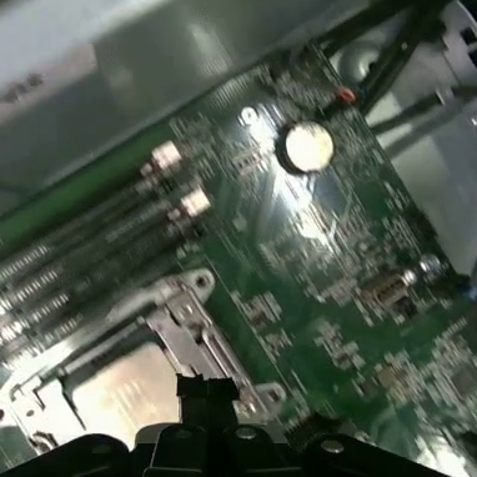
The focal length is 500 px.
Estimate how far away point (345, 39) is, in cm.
23.0
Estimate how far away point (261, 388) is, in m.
0.204
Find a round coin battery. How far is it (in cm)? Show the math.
Pixel: (307, 145)
Opposite edges: (277, 147), (334, 147)
Size in pixels = 334 - 277 = 57 px
Physical size ≈ 2.3 cm
Depth = focal length * physical size / size in pixels = 500 * 2.3 / 57 = 20.2 cm
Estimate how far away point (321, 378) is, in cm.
20.8
